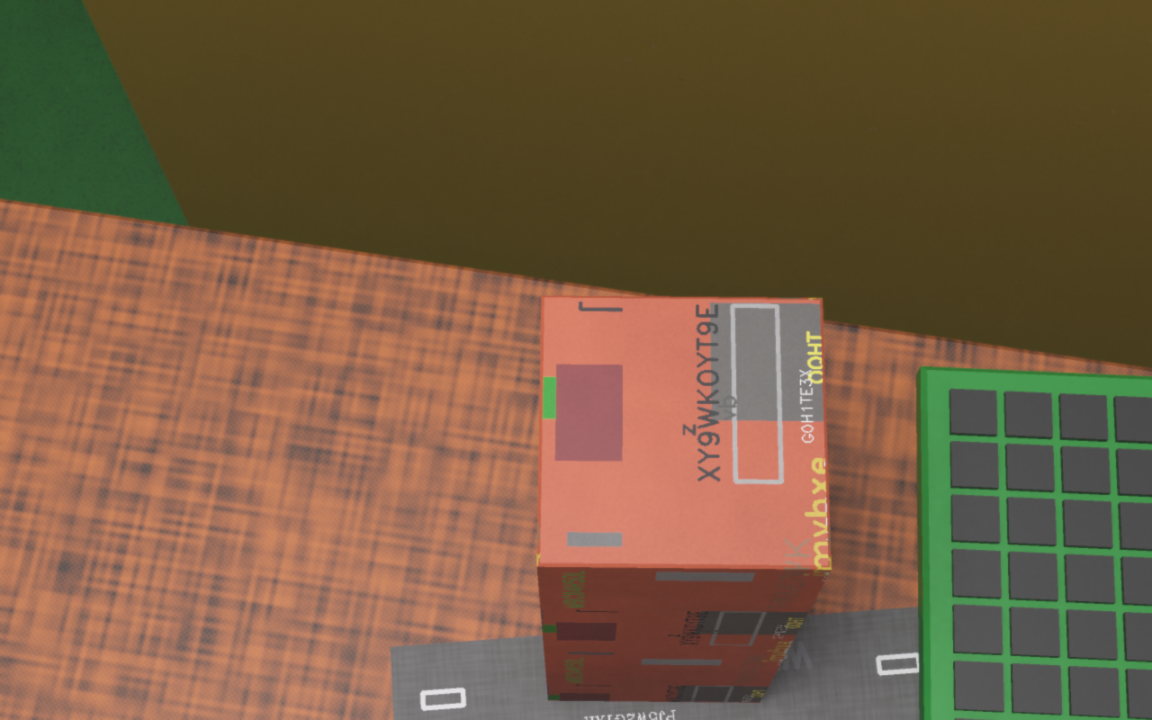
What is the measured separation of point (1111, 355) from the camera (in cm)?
125.1

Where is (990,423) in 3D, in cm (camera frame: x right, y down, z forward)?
(14.3, 2.2, 68.2)

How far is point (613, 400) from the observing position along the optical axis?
493mm

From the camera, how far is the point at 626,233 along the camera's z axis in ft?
3.898

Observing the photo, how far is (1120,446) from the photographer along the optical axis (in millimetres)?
683

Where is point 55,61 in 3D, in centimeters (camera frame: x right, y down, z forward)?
(-38.0, -21.8, 144.3)

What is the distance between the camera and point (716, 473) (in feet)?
1.598

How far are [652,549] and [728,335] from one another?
5.9cm

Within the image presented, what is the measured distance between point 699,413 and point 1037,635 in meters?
0.221

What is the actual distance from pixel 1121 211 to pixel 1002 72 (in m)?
0.161

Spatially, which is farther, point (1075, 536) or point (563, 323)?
point (1075, 536)

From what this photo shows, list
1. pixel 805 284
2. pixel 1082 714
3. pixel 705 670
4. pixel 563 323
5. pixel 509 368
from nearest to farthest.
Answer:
pixel 563 323 → pixel 705 670 → pixel 1082 714 → pixel 509 368 → pixel 805 284

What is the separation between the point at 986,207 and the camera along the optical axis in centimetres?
107.5

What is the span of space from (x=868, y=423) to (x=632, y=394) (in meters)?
0.226

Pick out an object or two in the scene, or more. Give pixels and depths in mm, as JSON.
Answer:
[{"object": "box", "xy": [679, 493], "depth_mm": 485}]

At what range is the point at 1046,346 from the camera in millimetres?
1254

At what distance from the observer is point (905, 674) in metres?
0.671
